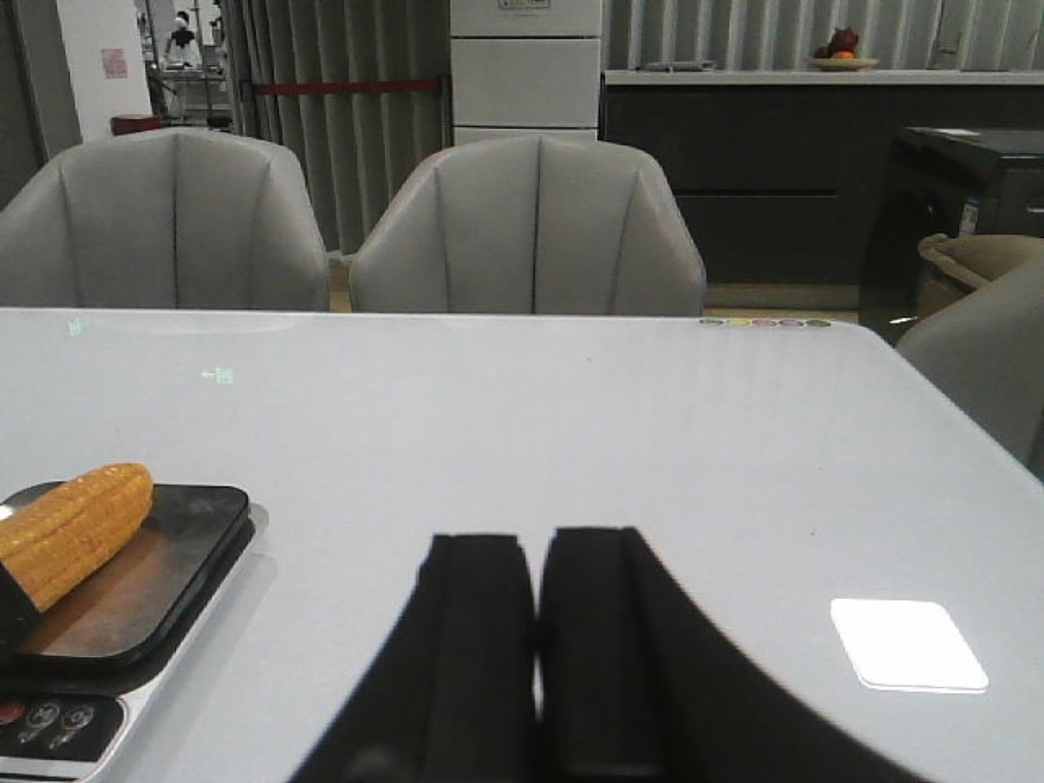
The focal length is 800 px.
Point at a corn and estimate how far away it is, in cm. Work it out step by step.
Location: (67, 534)
Edge pixels: (53, 490), (108, 559)
Size in the image = √((108 - 53)² + (559 - 490)²) = 88 px
Real size ≈ 4.1 cm
Distance = focal length · real size / size in the image = 800 · 4.1 / 88 = 37.3 cm
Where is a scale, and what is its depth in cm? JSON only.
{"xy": [82, 681], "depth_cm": 33.7}
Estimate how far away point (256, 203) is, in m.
1.157
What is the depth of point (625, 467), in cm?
57.0
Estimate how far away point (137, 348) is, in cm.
79.8
